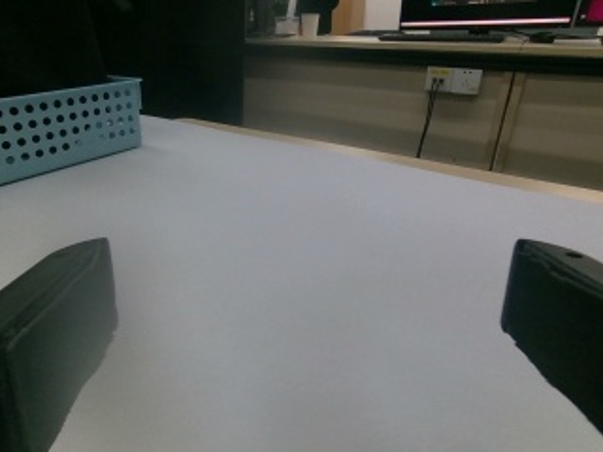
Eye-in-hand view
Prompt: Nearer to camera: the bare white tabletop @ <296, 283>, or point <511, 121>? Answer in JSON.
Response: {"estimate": "bare white tabletop @ <296, 283>"}

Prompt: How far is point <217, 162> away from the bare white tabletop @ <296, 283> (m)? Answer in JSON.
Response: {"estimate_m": 0.256}

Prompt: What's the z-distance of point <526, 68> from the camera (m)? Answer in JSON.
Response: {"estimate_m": 1.315}

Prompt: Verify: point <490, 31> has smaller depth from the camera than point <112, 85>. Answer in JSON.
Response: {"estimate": false}

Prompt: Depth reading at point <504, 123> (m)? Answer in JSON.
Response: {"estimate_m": 1.406}

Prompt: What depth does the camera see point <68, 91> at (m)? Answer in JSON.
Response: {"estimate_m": 0.417}

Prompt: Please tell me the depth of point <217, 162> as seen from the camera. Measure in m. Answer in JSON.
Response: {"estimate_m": 0.472}

